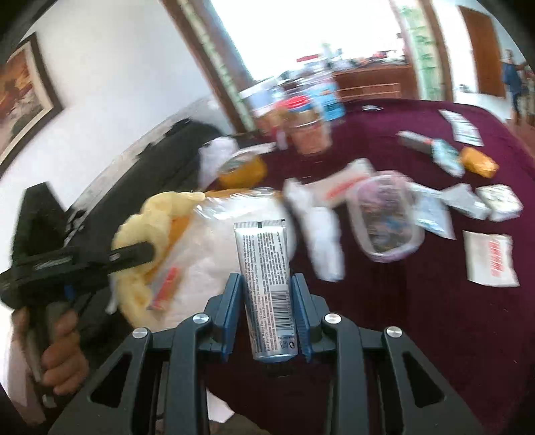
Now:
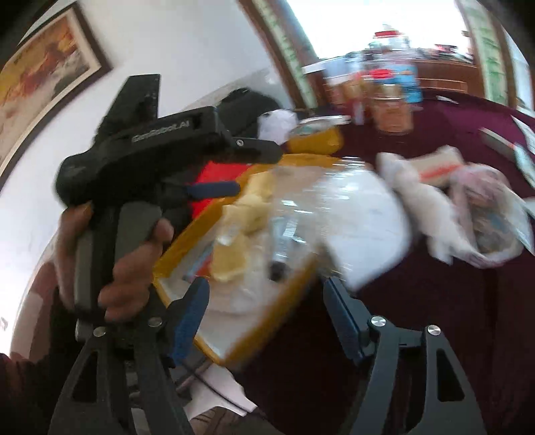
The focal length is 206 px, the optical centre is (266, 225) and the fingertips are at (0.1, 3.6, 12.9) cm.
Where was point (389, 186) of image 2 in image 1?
[288, 214]
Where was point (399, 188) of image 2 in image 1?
[296, 215]
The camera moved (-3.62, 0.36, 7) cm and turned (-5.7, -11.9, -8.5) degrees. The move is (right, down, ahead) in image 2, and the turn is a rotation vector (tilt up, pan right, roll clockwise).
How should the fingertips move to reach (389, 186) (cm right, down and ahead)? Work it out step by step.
In image 1: (288, 214)
Lens distortion: too large to triangulate
Estimated depth ≈ 21.7 cm
Right of the camera ≈ 15.0 cm
Down from the camera ≈ -4.8 cm
Offset = (right, down, depth) − fingertips = (15.0, -4.8, 21.7) − (0.1, 3.6, 12.9) = (14.9, -8.4, 8.8) cm
Would closing now pinch that exact spot? no
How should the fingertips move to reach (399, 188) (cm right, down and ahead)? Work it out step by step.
In image 1: (296, 215)
Lens distortion: too large to triangulate
Estimated depth ≈ 20.7 cm
Right of the camera ≈ 15.9 cm
Down from the camera ≈ -4.3 cm
Offset = (right, down, depth) − fingertips = (15.9, -4.3, 20.7) − (0.1, 3.6, 12.9) = (15.8, -7.9, 7.8) cm
Would closing now pinch that exact spot? no
